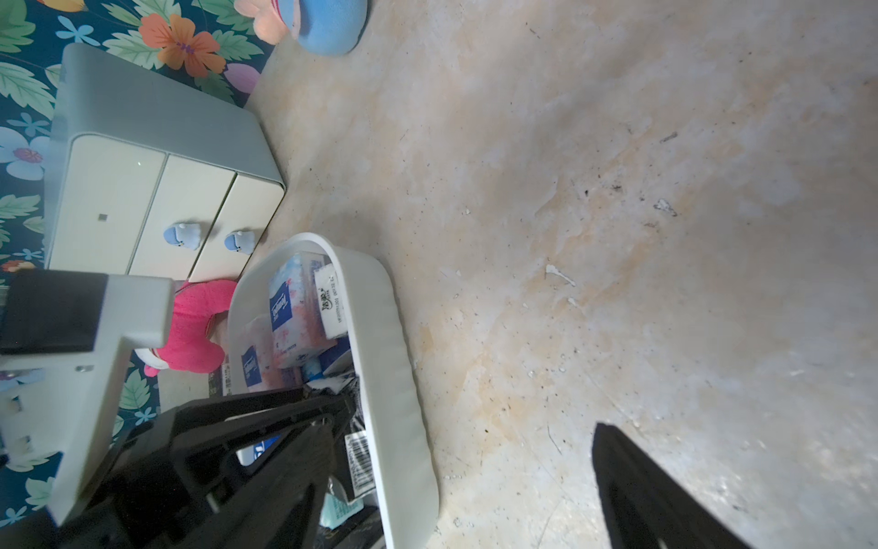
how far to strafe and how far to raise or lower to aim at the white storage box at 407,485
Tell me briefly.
2.9 centimeters left and 12.1 centimeters down, then it's aligned.
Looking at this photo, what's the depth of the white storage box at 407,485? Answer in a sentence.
I'd estimate 20.2 centimeters.
